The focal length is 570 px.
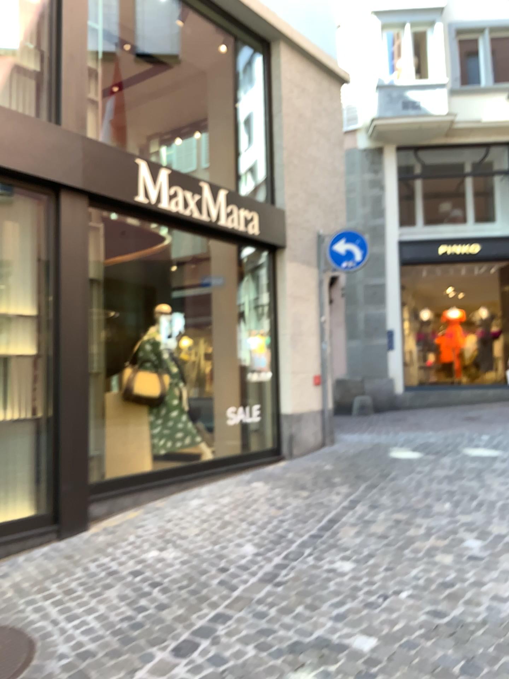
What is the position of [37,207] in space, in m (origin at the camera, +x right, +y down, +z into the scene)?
(-1.68, -1.00, 4.41)

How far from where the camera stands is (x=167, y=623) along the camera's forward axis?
295 centimetres

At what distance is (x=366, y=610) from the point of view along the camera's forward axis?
2.90 metres

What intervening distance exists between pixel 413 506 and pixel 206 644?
229 centimetres

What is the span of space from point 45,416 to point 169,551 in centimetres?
139

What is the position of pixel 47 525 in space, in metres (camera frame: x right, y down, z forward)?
(-1.58, 1.43, 4.38)

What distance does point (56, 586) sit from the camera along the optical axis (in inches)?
136

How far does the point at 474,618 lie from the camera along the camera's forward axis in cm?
270

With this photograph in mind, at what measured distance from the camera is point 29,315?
429 centimetres

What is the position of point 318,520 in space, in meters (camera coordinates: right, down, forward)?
(0.48, 1.39, 4.37)

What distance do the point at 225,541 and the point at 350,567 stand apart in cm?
98

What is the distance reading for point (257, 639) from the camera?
8.93 feet

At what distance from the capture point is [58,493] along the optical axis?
4398mm

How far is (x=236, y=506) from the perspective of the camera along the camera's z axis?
4.80 m

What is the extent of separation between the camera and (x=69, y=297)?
14.7 feet
